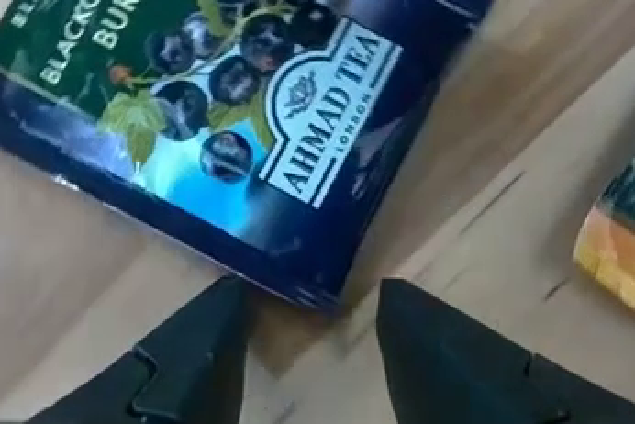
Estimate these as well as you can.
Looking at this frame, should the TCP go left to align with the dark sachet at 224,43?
yes
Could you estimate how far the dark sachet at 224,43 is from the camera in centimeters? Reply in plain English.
Roughly 9.8 centimetres.
